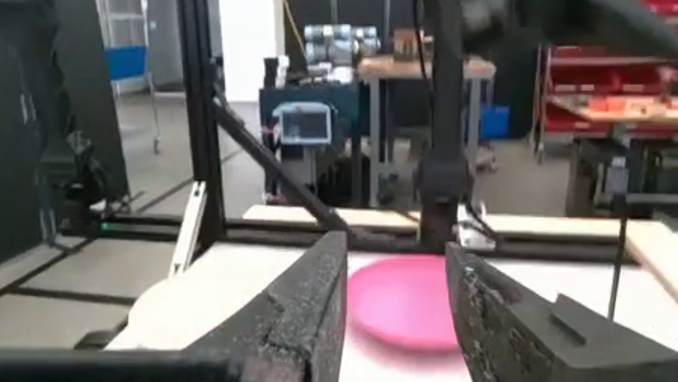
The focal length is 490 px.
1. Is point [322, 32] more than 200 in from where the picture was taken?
nope
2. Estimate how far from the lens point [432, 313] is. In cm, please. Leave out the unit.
57.8
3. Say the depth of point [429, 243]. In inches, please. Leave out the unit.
28.6
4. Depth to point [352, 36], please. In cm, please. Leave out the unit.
278.4
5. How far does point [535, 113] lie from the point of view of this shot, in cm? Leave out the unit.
379.2
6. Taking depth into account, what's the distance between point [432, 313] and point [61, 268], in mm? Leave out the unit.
2535
